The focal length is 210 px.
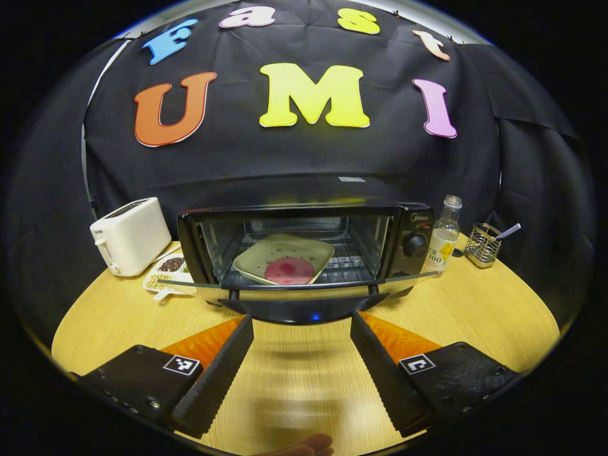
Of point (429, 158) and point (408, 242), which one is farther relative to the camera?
point (429, 158)

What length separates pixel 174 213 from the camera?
0.53 m

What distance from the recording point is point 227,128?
1.552ft

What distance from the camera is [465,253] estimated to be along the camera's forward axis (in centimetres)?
39.9

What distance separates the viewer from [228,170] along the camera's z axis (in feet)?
1.69

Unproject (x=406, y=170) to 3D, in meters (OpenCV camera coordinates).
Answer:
(0.322, -0.206, 0.557)

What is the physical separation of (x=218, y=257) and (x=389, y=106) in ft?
2.19

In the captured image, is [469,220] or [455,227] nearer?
[455,227]

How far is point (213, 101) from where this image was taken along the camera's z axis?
43.7 cm

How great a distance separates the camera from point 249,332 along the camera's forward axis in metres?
0.13

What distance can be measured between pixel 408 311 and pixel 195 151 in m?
0.66

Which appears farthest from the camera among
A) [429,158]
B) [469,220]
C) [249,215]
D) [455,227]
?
[469,220]

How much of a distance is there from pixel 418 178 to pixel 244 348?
681 mm

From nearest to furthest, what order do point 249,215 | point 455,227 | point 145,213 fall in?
point 249,215, point 455,227, point 145,213

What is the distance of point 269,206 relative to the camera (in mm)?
227

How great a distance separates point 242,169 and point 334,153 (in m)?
0.26

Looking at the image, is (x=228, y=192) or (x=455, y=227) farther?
(x=228, y=192)

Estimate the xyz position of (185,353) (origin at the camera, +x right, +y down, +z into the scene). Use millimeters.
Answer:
(-63, 76, 74)

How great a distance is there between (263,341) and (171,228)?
0.51 meters

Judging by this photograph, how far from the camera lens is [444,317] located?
0.25 meters

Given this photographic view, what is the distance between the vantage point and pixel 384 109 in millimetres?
493

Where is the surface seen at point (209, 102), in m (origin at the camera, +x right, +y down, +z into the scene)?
(-0.277, -0.421, 0.436)

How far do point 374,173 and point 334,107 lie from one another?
0.836 ft
